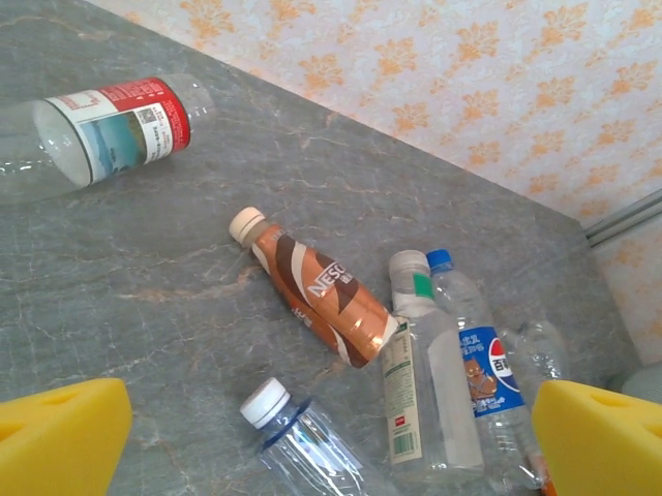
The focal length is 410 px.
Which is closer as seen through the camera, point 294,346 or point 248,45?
point 294,346

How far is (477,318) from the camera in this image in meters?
0.397

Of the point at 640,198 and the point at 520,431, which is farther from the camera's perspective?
the point at 640,198

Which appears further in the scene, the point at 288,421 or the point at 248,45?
the point at 248,45

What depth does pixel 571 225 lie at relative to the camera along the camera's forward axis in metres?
0.750

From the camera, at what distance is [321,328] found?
12.85 inches

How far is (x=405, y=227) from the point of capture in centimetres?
49.8

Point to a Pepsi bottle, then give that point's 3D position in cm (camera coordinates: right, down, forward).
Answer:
(478, 362), at (14.1, 10.5, 37.4)

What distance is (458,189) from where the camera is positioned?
0.606 meters

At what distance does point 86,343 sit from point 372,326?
201 millimetres

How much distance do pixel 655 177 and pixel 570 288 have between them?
0.256 meters

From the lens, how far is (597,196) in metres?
0.716

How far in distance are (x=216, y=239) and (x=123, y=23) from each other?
0.270 metres

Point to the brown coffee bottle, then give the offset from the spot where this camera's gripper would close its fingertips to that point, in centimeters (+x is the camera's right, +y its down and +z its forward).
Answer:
(316, 300), offset (-0.9, 0.6, 22.7)

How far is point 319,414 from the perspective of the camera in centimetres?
27.3

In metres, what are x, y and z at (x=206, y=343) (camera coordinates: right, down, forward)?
(-0.091, 0.072, 0.307)

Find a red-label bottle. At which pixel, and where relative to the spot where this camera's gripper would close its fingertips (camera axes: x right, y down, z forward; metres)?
[115, 129], offset (-0.154, -0.121, 0.200)

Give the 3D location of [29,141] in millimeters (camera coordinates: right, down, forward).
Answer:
(-192, -70, 261)

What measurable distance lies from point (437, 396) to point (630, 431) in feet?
0.868

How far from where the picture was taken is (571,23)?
0.460 metres

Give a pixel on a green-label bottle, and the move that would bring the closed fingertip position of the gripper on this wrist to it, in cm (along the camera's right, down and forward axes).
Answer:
(414, 392), offset (6.8, 7.7, 22.2)

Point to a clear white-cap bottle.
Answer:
(294, 439)
